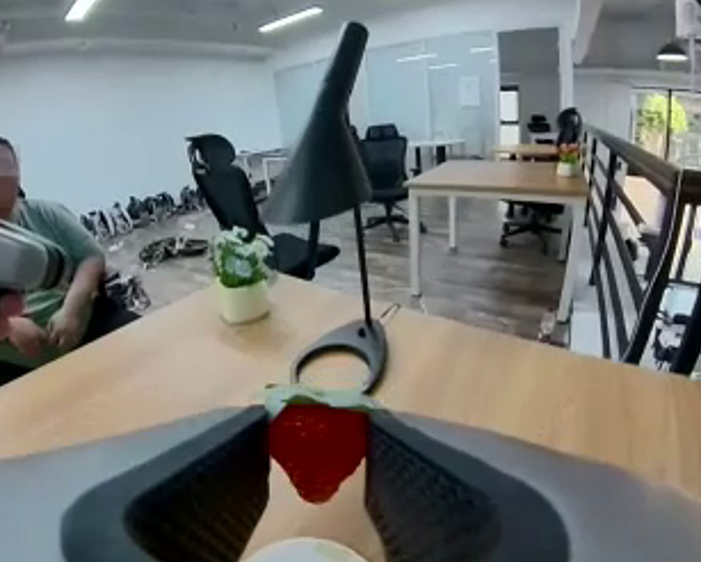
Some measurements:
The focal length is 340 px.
Check whether the strawberry located at (323, 451) lies at a greater depth than the spot at pixel (122, 193).
Answer: No.
For the spot at pixel (92, 346) and the spot at pixel (382, 62), which is farther from the camera?
Answer: The spot at pixel (382, 62).
How far is the spot at pixel (393, 250) from where the picture was taken?
Answer: 3.01 m.
Of the spot at pixel (389, 364) and the spot at pixel (126, 270), which one is farther from the camera?
Answer: The spot at pixel (126, 270).
In three-dimensional space, how far apart are the spot at pixel (567, 252) and the strawberry located at (323, 451)?
Answer: 2.93 m.
How far back from the lens is the spot at pixel (567, 252)?
Answer: 2.47 m.
